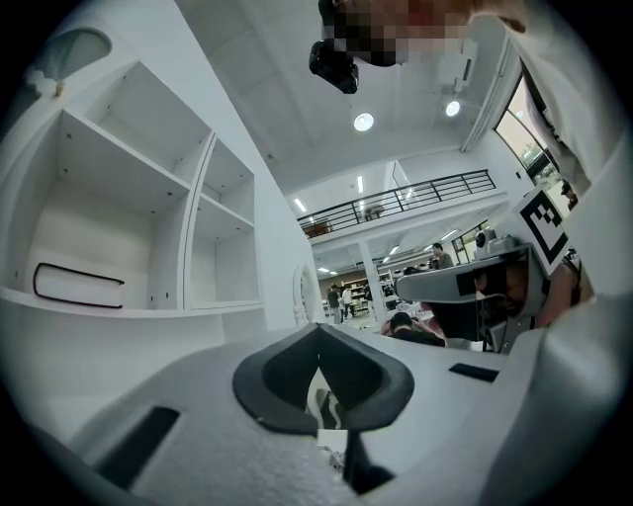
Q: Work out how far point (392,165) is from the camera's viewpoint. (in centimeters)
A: 460.5
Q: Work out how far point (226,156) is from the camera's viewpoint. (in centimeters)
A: 51.1
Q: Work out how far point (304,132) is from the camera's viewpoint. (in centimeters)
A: 373.6
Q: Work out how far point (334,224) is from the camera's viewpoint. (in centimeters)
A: 386.9
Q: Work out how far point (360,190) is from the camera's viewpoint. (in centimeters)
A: 505.3
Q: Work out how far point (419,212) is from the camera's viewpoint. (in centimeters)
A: 342.3
